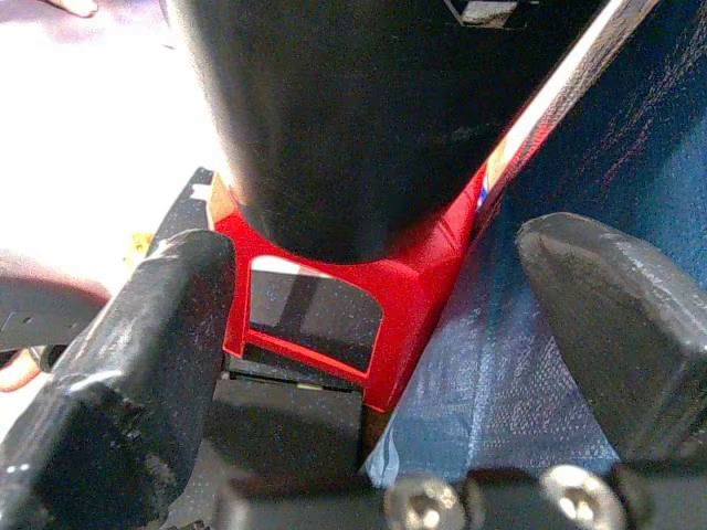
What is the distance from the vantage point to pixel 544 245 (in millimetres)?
90

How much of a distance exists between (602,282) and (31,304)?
1.192 ft

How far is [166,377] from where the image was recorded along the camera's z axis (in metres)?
0.06

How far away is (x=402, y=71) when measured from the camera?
0.19 metres

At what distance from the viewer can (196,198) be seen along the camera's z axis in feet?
3.24

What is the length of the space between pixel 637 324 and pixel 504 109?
195 millimetres

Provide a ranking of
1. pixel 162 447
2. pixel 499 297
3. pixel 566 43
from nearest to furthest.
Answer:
1. pixel 162 447
2. pixel 566 43
3. pixel 499 297

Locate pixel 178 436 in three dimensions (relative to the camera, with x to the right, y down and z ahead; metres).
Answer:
(-0.025, 0.026, 0.066)

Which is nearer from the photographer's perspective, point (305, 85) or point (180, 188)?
point (305, 85)

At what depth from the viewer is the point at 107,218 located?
105.0 cm

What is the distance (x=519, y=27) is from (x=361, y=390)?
0.68 m

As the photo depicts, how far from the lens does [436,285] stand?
42.5cm

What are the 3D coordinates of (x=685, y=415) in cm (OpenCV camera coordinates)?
(4.7, 2.2, 6.2)

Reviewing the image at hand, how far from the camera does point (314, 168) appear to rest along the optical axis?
26.9 centimetres

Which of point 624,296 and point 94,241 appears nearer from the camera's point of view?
point 624,296

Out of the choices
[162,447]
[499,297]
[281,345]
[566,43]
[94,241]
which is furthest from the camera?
[94,241]

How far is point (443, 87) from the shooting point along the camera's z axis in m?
0.20

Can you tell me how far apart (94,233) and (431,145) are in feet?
3.31

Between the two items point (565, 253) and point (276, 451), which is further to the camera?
point (276, 451)

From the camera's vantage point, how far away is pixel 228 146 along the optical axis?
29.8 cm

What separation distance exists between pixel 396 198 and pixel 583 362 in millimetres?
222

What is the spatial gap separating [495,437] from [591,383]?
158mm

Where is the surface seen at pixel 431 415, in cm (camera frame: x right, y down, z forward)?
(5.8, 11.3, 32.3)
